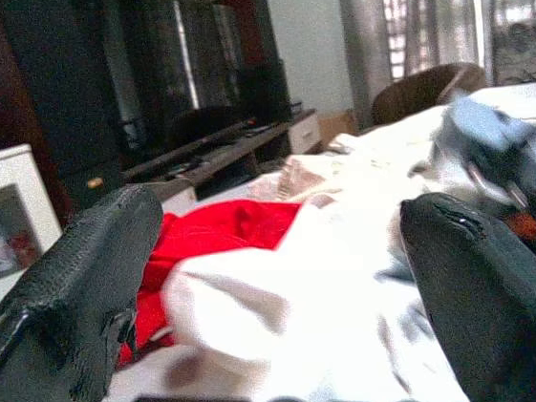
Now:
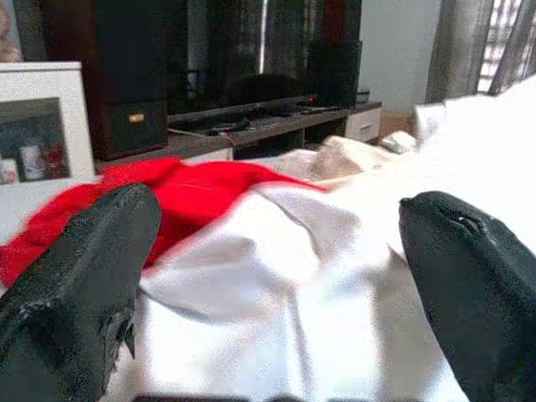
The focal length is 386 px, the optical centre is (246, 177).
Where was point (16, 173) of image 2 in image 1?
out of view
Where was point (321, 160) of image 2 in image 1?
[285, 179]
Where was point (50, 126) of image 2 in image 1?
[10, 213]
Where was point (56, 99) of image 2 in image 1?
[12, 186]
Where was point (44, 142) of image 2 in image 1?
[7, 231]
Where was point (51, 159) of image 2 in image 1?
[19, 246]
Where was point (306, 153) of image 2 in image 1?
[272, 176]
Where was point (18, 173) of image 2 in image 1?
out of view
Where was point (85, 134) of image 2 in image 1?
[48, 211]
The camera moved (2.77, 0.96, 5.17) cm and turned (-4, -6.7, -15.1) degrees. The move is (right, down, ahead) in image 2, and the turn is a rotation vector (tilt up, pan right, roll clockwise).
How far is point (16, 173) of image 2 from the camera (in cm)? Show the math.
Same point in image 1: out of view, so can't triangulate
Depth by eye ~ 96.5 cm
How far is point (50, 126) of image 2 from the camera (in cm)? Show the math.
Same point in image 1: (10, 213)
Lens distortion: small
Corrected for the turn = (10, 213) rotated by (4, 6.7, 15.1) degrees = (70, 132)
Parallax in x = 70 - 50 = 20 px
Pixels from centre = 70 - 246 = -176 px
Depth = (focal length * move right - pixels from centre * move ahead) / parallax = (386 * 2.77 - (-176) * 5.17) / 20 = (1069.22 - (-909.92)) / 20 = 1979.14 / 20 = 99.0 cm
